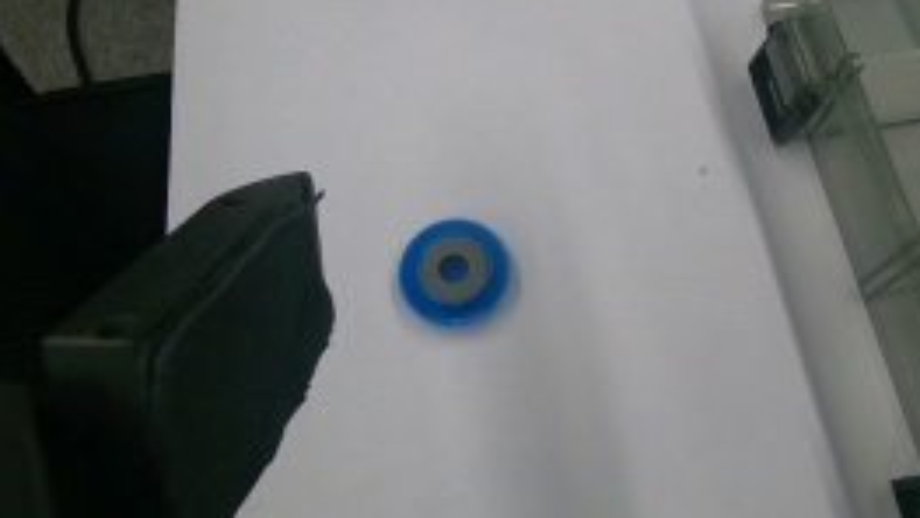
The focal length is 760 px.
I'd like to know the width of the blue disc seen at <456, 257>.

3 cm

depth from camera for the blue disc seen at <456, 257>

20 cm

